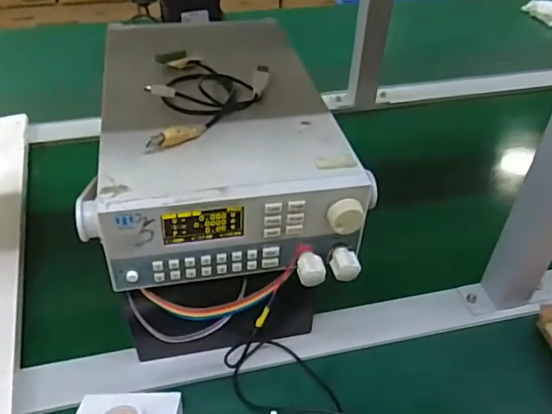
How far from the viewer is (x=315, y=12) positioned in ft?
4.587

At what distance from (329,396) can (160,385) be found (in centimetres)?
16.5

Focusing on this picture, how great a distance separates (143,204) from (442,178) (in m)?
0.516

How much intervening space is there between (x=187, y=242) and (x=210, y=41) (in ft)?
0.930

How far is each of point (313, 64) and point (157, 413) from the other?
1.183 m

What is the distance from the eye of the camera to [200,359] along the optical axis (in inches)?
20.46

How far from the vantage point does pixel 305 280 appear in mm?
427

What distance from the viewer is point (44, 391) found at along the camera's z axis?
1.630 ft

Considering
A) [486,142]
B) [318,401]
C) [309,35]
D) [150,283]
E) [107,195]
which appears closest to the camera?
[107,195]

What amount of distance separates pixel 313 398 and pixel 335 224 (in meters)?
0.182

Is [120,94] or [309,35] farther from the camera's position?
[309,35]

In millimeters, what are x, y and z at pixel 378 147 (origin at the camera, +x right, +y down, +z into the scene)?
(170, -99, 857)

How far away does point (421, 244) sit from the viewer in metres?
0.762

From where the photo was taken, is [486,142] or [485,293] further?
[486,142]

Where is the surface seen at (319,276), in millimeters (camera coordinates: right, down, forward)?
(36, 57, 424)

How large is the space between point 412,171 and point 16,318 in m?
0.576

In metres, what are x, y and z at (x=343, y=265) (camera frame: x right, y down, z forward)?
(0.056, 0.049, 0.429)

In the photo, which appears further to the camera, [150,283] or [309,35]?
[309,35]

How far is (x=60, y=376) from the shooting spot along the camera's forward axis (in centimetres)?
50.9

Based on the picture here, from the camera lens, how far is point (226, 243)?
1.393 ft

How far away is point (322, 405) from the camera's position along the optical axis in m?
0.483

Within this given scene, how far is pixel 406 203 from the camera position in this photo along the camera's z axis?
0.795 m

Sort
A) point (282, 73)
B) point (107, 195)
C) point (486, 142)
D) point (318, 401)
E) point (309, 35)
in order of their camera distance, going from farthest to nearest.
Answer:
1. point (309, 35)
2. point (486, 142)
3. point (282, 73)
4. point (318, 401)
5. point (107, 195)
